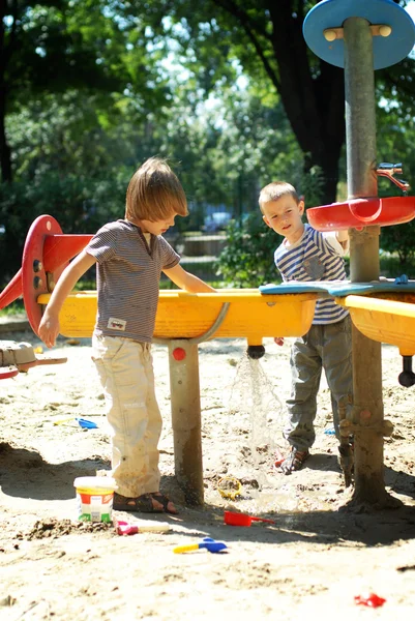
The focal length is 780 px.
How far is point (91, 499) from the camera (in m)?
2.658
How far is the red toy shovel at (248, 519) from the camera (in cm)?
281.1
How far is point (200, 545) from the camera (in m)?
2.363
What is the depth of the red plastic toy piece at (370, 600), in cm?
188.7
